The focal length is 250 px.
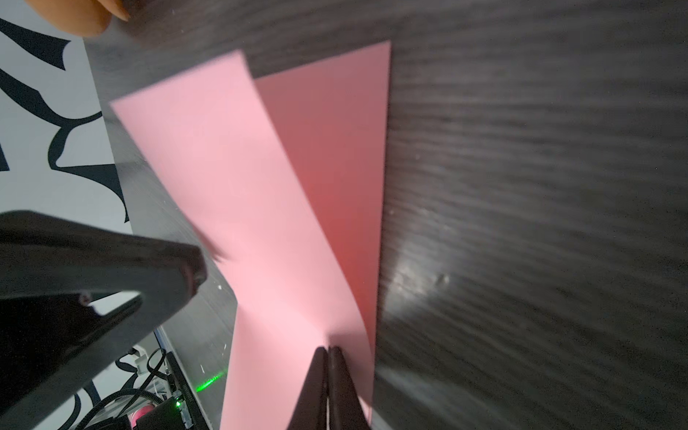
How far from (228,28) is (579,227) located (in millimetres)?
113

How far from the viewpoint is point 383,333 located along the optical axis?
2.99 inches

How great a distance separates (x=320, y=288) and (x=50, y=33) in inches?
23.70

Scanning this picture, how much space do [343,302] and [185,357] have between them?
1.248 ft

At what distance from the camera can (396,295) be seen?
0.070 m

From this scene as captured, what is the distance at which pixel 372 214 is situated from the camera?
6.6 centimetres

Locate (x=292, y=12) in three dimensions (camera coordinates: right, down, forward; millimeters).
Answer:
(-15, -54, 70)

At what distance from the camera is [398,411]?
79mm

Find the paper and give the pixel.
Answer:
(260,186)

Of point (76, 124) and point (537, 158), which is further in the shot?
point (76, 124)

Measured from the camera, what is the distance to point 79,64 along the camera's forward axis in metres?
0.389

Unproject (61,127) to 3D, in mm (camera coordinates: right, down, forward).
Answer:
(-482, -142, 394)

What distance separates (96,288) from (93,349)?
23mm

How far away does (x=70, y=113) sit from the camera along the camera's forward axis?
0.396 m

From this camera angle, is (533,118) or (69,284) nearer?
(533,118)

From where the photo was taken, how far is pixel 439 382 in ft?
0.219

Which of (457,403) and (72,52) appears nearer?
(457,403)

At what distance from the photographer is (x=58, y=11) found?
15.9cm
